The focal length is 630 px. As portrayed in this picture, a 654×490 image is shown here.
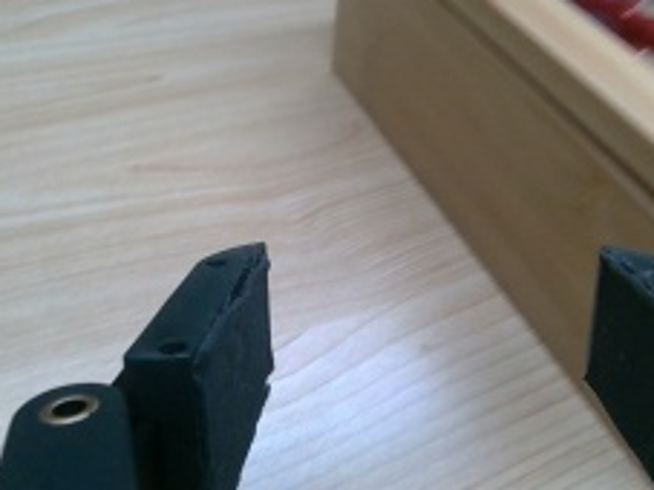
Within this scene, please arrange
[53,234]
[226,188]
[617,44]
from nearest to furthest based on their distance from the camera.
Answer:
[617,44]
[53,234]
[226,188]

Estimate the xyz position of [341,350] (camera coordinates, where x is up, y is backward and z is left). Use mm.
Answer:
(-34, -204, -5)

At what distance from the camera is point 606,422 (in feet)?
0.629

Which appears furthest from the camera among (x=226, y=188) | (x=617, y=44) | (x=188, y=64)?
(x=188, y=64)

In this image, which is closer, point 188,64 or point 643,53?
point 643,53

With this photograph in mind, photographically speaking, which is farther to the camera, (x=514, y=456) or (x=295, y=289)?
(x=295, y=289)

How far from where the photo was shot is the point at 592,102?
0.524 feet

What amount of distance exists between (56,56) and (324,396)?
0.210 meters

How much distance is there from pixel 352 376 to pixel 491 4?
12.1cm

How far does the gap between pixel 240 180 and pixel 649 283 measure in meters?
0.191

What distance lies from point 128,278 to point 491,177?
128 mm

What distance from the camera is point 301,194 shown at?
0.249 m

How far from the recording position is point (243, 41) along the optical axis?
1.042ft

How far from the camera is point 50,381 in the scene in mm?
191

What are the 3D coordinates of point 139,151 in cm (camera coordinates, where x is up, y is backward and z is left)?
(3.8, -25.9, 7.5)

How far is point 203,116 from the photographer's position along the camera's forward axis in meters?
0.277

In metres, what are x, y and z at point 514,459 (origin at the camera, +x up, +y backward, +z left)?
(-0.065, -0.183, -0.056)

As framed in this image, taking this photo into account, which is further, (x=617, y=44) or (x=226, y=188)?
(x=226, y=188)

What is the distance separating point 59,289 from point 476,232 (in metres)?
0.146

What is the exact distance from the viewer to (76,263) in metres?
0.220

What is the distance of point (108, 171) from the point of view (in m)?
0.251

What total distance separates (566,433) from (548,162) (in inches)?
3.32

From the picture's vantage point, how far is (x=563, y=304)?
0.634 ft
